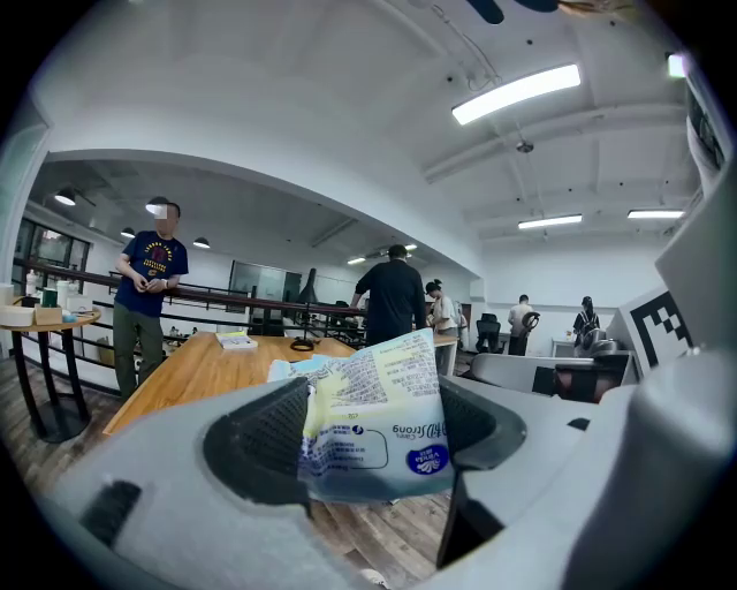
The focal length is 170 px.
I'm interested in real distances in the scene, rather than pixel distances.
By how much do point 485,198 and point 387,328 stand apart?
3497mm

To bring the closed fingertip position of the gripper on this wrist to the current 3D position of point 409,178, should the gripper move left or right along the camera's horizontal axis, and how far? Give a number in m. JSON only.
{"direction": "right", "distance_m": 0.665}

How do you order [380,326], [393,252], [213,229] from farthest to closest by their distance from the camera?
[213,229], [393,252], [380,326]

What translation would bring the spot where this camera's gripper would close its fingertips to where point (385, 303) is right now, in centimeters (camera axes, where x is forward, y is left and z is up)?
(146.2, -15.6, -3.7)

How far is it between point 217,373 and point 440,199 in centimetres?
377.2

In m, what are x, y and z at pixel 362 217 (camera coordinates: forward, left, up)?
(2.008, 0.060, 0.929)

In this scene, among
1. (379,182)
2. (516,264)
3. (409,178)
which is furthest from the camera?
(516,264)

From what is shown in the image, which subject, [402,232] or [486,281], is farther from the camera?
[486,281]

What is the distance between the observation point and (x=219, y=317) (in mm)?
5066

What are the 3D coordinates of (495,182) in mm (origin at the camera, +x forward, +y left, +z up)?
(2450, -2366, 2048)

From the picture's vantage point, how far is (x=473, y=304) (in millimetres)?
4377

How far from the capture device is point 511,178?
220.4 cm

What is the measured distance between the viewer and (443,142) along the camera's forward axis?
2.07 meters

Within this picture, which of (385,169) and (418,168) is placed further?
(418,168)

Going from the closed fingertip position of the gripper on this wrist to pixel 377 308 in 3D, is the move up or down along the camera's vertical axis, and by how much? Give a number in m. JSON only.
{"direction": "down", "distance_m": 0.082}

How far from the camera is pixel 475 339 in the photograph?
4.22m

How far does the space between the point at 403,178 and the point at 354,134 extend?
969mm

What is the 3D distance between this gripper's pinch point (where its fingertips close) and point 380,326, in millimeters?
1498

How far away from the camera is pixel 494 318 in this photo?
2.88m

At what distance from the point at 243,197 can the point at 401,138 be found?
3973 mm

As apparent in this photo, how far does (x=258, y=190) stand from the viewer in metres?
3.40

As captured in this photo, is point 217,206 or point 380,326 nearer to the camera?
point 380,326

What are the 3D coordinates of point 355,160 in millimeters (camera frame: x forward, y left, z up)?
(1854, 147, 1654)

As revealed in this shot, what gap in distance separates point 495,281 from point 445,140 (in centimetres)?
358.3

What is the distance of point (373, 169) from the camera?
2.03m

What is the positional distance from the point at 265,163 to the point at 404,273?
5.526 feet

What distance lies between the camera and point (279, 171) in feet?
4.38
